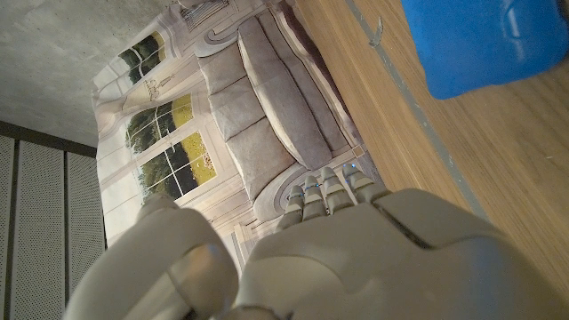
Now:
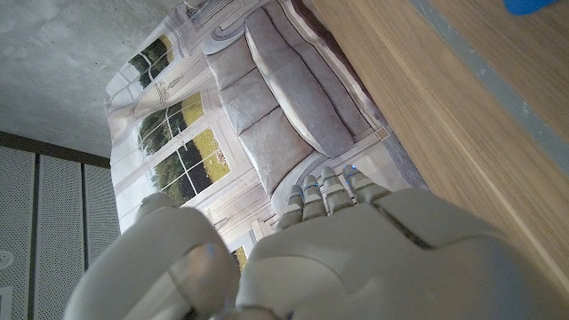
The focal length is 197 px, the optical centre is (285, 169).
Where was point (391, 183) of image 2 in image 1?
hidden
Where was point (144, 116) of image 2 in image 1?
[133, 114]
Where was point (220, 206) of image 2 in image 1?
[204, 208]
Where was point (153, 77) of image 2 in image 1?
[143, 74]
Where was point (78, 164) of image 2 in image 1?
[61, 152]
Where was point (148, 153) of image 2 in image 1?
[136, 151]
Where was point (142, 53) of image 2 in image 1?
[133, 48]
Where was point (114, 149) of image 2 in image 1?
[100, 144]
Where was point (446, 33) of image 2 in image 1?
[401, 85]
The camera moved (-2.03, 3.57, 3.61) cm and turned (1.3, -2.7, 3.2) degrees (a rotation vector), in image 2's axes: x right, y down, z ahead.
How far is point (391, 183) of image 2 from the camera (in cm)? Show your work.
Same point in image 1: hidden, so can't triangulate
Estimated depth ≈ 45.0 cm
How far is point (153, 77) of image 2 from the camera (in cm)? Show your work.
Same point in image 1: (143, 74)
Lens distortion: small, but non-square pixels can throw off triangulation
Estimated depth ≈ 79.8 cm
